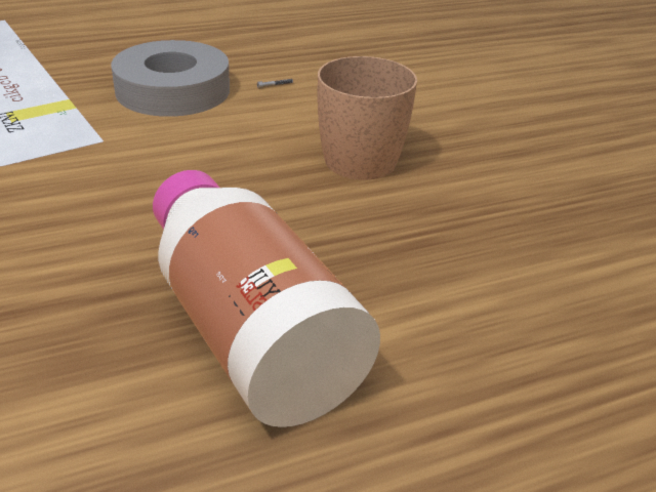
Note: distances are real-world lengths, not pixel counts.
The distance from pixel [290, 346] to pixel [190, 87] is 24.5 cm.
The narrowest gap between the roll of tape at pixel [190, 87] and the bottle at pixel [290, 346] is 12.6 cm.
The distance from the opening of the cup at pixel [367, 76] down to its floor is 4.8 cm.
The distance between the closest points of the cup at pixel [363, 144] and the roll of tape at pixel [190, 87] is 8.1 cm.
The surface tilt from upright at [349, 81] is 3 deg.
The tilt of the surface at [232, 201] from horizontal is 6 deg.
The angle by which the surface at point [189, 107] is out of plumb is 0 deg.
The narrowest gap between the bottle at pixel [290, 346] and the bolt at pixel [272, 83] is 16.2 cm.
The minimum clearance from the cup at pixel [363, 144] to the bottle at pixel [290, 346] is 7.8 cm.
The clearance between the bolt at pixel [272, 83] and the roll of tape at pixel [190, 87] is 1.8 cm.
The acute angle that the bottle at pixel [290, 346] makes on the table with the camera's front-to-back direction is 33 deg.
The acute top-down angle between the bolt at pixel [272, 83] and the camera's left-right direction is 23 deg.
